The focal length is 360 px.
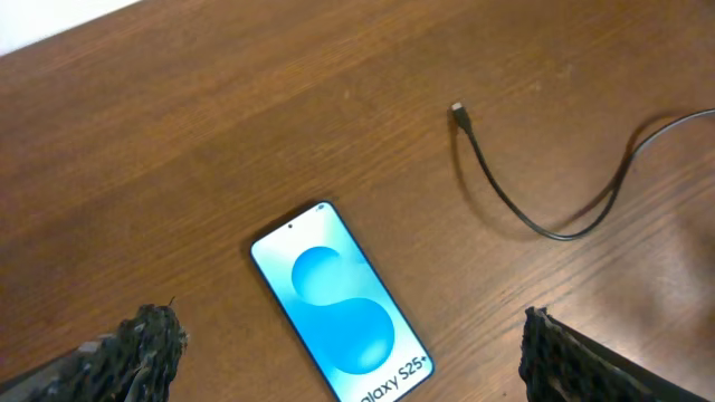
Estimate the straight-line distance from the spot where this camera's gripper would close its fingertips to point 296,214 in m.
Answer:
0.210

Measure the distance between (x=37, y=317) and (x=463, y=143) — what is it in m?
0.363

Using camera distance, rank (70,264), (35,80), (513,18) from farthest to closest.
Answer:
(513,18) > (35,80) > (70,264)

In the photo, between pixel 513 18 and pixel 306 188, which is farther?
pixel 513 18

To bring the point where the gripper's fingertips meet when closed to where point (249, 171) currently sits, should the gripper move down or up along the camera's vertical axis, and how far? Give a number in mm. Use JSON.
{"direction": "up", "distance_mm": 59}

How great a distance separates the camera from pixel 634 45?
0.372 m

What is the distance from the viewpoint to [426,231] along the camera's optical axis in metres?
0.306

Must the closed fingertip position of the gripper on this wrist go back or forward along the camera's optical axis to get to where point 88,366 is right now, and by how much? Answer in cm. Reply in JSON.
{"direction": "back", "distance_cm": 3.0}

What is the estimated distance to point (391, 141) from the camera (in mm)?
321

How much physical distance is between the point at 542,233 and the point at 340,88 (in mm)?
220

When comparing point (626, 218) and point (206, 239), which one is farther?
point (626, 218)

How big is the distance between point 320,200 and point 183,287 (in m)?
0.125

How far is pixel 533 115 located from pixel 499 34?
90 millimetres

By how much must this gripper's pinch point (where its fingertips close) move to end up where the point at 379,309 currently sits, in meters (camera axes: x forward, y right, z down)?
(0.185, 0.017, 0.050)

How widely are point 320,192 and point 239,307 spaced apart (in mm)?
110

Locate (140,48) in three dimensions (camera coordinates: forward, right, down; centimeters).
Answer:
(31.6, -19.1, -13.5)

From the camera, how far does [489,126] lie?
33.4 cm

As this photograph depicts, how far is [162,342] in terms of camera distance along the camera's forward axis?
0.285ft

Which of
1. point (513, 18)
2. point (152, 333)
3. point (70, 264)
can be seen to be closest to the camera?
point (152, 333)

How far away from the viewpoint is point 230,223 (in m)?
0.291

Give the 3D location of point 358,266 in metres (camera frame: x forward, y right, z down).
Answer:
(0.286, 0.000, 0.051)

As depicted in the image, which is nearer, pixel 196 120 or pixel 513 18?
pixel 196 120

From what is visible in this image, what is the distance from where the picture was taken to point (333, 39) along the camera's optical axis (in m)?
0.337

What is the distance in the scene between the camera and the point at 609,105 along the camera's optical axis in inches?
13.89

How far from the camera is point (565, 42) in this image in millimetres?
364

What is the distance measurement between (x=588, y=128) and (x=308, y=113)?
26.5cm

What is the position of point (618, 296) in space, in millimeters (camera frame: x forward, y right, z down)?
(311, 226, 82)
